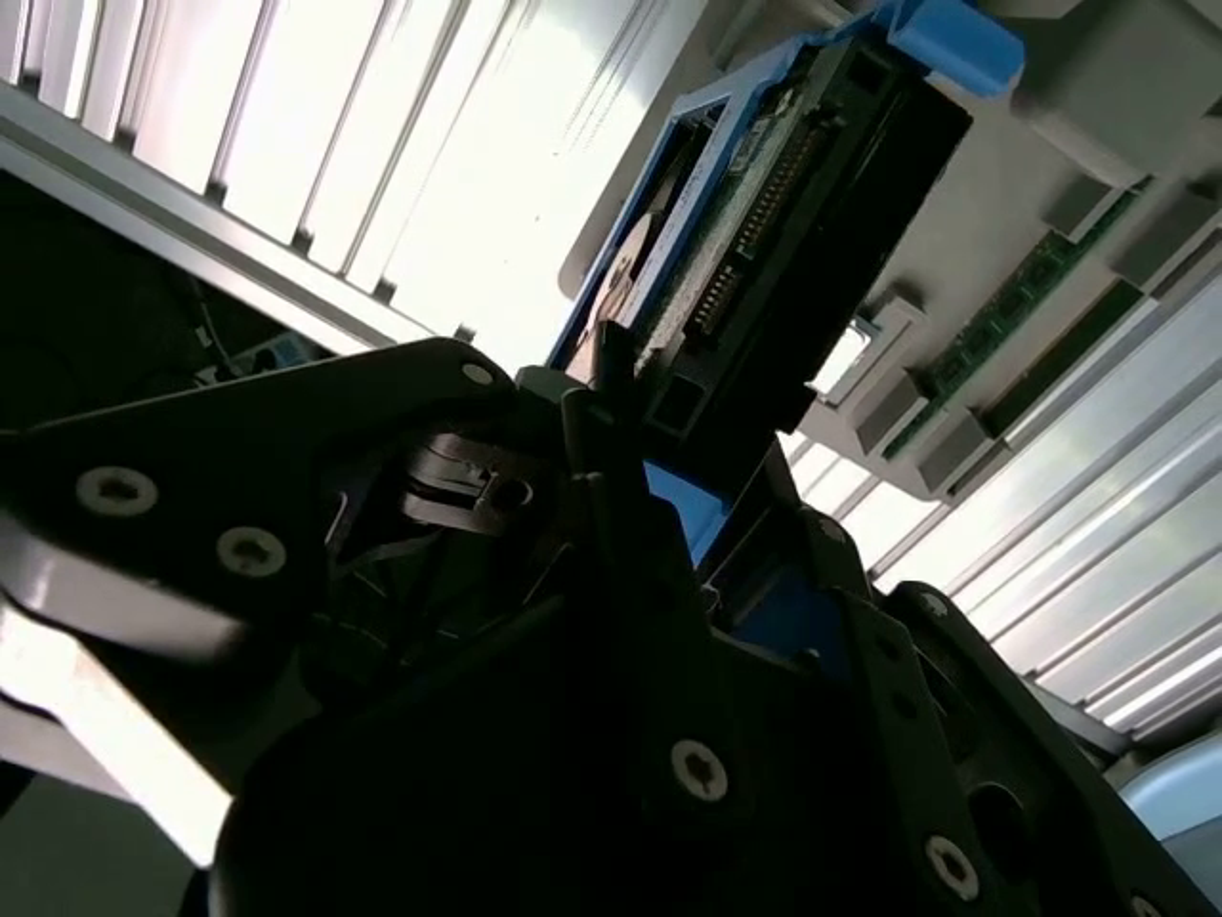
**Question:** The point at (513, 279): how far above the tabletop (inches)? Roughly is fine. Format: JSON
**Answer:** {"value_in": 0}

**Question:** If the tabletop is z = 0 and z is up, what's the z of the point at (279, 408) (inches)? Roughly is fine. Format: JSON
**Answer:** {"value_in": 9}

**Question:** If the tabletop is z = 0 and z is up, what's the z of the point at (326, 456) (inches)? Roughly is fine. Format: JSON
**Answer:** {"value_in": 10}

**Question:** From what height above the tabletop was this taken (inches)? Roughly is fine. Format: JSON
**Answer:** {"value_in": 12}

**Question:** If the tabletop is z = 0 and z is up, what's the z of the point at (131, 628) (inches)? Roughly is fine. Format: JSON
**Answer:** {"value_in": 11}

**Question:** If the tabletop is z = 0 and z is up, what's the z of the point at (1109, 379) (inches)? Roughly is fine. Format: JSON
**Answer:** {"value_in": 0}

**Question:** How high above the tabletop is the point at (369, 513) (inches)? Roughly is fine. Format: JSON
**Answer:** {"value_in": 9}

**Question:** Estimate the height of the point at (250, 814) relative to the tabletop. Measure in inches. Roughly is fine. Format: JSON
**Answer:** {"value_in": 11}

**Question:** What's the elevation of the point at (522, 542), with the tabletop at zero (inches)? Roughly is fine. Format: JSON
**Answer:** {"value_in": 9}

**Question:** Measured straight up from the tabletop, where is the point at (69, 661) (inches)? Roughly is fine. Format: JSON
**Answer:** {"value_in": 11}

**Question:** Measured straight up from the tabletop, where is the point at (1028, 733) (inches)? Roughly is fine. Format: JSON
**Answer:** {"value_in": 10}

